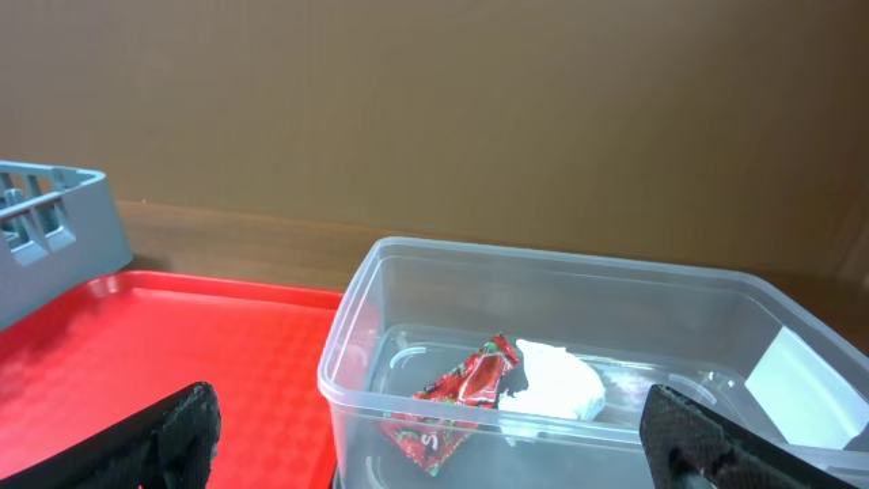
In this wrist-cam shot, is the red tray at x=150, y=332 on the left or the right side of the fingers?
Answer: Left.
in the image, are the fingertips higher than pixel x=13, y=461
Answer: Yes.
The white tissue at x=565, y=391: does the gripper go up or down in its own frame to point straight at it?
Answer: Down.
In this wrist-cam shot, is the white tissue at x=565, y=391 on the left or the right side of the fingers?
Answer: Right.
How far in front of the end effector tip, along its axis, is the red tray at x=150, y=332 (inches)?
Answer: About 9.5 in.
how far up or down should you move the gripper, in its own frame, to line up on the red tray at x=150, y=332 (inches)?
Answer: Down by 6.2 in.
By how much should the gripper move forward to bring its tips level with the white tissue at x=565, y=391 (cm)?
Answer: About 16.4 cm.
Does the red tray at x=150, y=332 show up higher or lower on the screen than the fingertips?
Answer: Higher.
